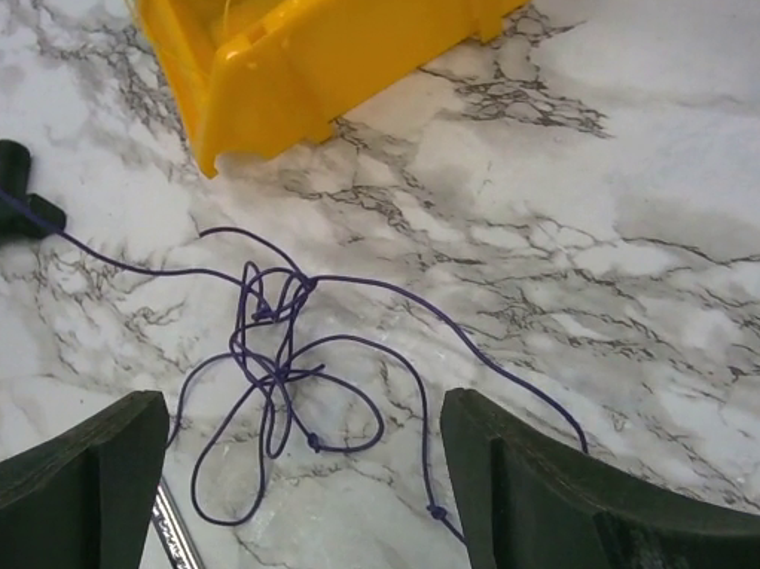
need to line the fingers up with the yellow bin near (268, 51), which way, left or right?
left
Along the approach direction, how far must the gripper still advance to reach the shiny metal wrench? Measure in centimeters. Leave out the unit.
1.4
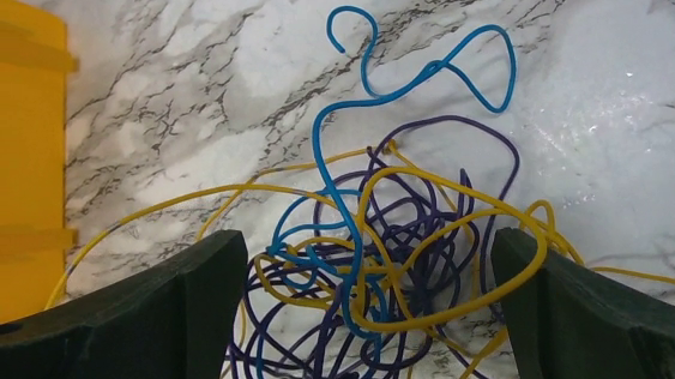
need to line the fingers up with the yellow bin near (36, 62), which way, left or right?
left
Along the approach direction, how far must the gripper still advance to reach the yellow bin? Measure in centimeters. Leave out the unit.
10.6
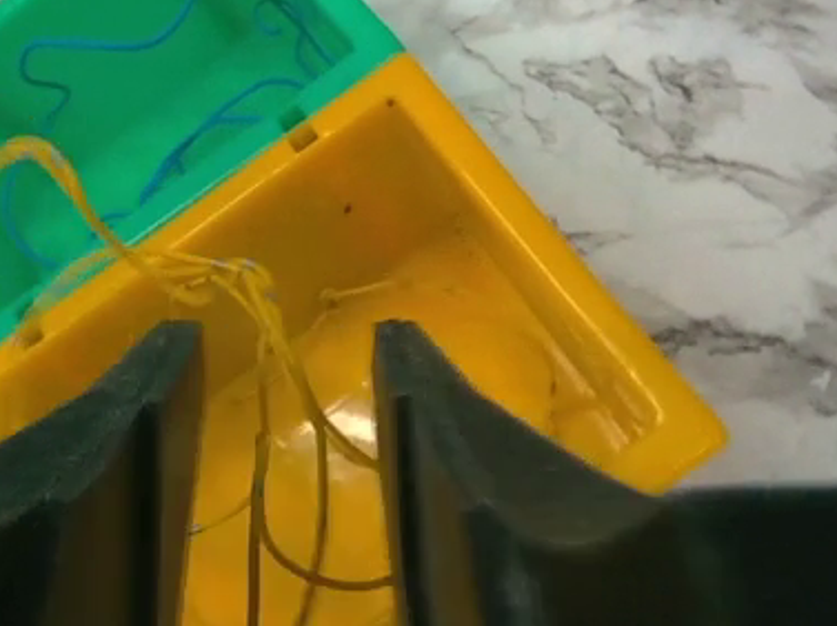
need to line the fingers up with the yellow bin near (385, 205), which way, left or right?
right
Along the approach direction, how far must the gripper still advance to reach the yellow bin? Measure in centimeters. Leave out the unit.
8.6
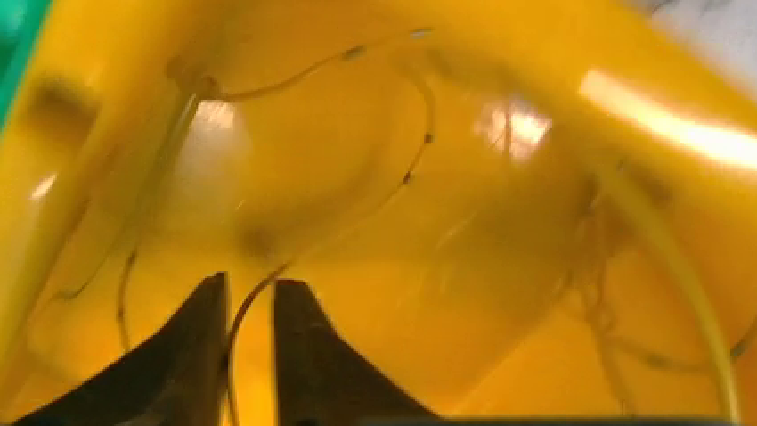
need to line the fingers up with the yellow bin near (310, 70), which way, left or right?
right
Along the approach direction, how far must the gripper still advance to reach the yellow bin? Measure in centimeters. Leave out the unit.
2.6
